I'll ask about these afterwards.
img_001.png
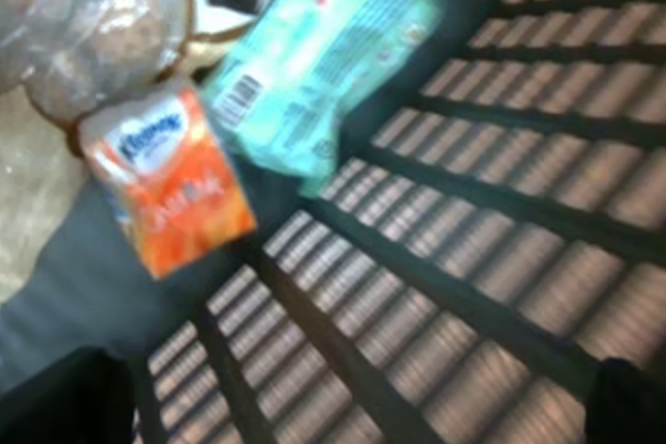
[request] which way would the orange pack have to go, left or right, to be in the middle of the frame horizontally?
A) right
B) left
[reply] A
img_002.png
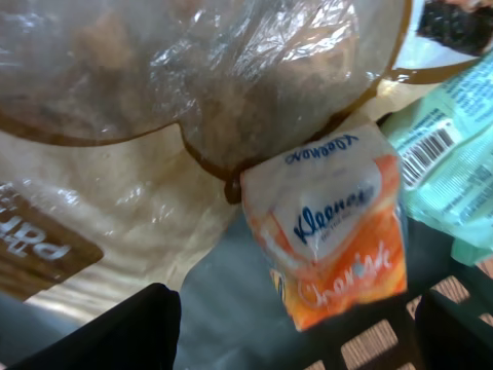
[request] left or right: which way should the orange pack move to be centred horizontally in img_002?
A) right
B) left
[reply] B
